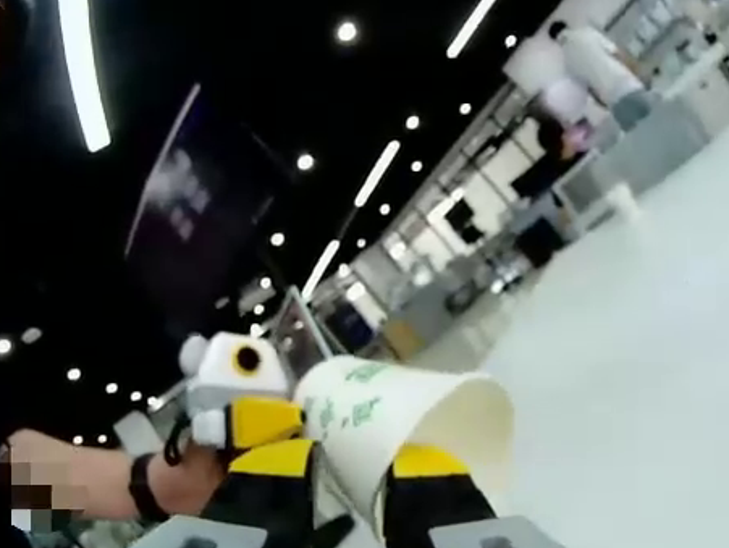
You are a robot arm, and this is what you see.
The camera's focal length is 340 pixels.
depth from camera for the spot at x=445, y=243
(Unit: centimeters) ~527.9cm
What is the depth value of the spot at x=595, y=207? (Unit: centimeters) ~175.7cm
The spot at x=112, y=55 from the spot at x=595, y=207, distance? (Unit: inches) ~122.0in
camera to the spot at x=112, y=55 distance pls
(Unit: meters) ~1.329m
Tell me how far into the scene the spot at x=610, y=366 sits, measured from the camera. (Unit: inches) ~14.2in
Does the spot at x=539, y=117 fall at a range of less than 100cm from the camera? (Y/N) N
